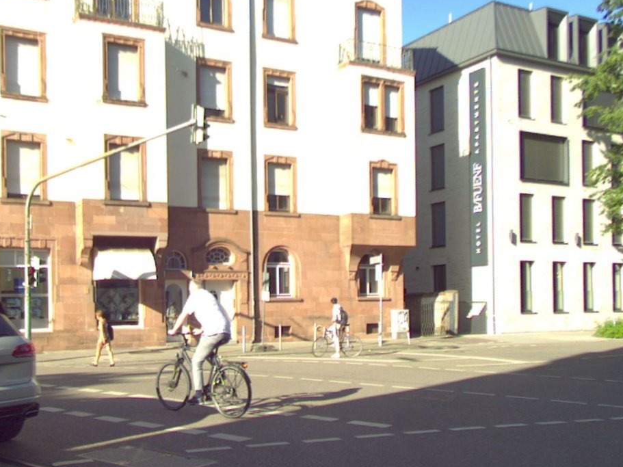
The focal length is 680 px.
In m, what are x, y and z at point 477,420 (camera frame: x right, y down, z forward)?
(2.23, 2.49, 9.59)

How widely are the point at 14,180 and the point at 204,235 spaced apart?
7.36m

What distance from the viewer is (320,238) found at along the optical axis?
1160 inches

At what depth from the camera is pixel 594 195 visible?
39472 millimetres

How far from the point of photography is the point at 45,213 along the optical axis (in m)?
22.9

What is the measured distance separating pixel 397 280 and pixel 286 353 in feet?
27.8

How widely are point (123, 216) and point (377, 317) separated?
497 inches

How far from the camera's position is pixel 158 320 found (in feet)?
81.8

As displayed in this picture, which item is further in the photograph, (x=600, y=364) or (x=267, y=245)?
(x=267, y=245)

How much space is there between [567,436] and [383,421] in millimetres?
2184

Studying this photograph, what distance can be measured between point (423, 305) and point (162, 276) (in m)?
14.9

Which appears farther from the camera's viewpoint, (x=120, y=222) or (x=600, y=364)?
(x=120, y=222)

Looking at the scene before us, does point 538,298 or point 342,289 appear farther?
point 538,298

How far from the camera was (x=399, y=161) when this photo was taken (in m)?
31.3

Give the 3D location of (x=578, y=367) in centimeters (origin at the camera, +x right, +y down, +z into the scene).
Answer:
(717, 361, 1983)

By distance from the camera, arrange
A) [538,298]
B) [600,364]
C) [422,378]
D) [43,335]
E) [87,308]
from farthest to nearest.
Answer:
[538,298]
[87,308]
[600,364]
[422,378]
[43,335]

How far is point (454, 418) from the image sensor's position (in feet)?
31.9

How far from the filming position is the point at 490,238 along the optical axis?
35501 millimetres

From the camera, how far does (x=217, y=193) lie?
27050 mm

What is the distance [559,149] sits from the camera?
126 feet

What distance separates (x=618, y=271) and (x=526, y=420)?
33850 mm

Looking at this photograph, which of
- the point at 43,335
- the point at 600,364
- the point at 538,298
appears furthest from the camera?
the point at 538,298

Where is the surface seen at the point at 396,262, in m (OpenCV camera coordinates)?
(3.68, 1.31, 31.29)
